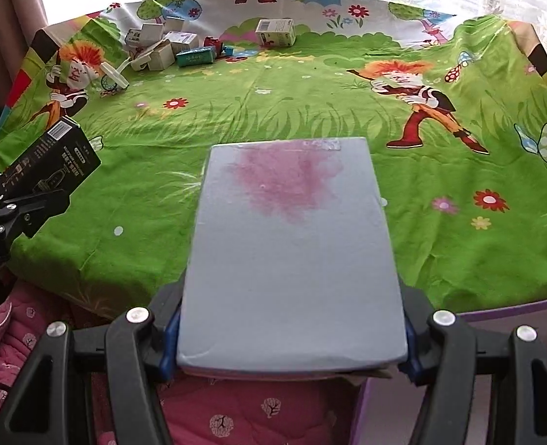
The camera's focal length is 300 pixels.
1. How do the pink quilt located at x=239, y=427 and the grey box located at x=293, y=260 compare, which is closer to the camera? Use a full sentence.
Looking at the pink quilt located at x=239, y=427 and the grey box located at x=293, y=260, what sits nearer the lens is the grey box.
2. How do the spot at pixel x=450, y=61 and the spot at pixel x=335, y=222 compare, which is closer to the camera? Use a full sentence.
Looking at the spot at pixel x=450, y=61 and the spot at pixel x=335, y=222, what sits nearer the lens is the spot at pixel x=335, y=222.
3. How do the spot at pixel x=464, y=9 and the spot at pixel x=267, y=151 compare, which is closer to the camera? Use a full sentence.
Looking at the spot at pixel x=464, y=9 and the spot at pixel x=267, y=151, what sits nearer the lens is the spot at pixel x=267, y=151.
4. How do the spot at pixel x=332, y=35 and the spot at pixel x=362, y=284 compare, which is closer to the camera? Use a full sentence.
Looking at the spot at pixel x=332, y=35 and the spot at pixel x=362, y=284, what sits nearer the lens is the spot at pixel x=362, y=284.
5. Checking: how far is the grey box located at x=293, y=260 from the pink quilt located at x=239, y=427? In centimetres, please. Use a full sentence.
The pink quilt located at x=239, y=427 lies at a distance from the grey box located at x=293, y=260 of about 17.0 centimeters.
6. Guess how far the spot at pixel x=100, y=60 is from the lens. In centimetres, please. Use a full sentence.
The spot at pixel x=100, y=60 sits 47.4 centimeters from the camera.
